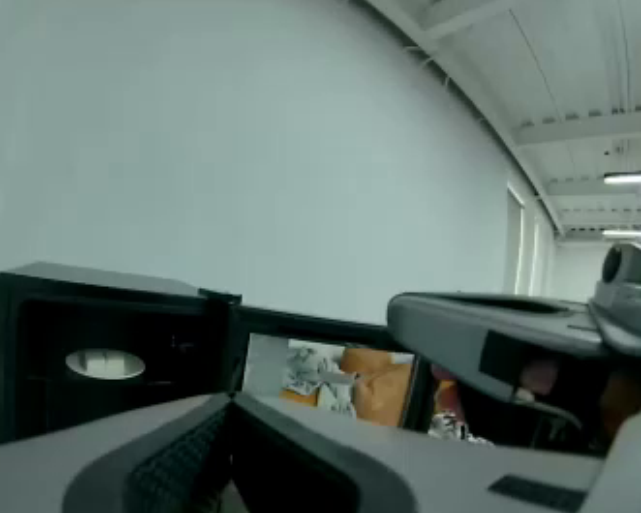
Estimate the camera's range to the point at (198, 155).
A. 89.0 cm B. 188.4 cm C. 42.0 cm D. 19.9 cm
A
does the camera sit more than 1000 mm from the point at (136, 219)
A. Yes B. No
B
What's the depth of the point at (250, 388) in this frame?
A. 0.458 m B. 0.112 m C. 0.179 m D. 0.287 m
A
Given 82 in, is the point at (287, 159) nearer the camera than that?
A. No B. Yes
B
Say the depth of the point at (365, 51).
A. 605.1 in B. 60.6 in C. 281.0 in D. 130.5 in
B
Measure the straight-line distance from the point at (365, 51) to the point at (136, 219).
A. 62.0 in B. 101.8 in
A
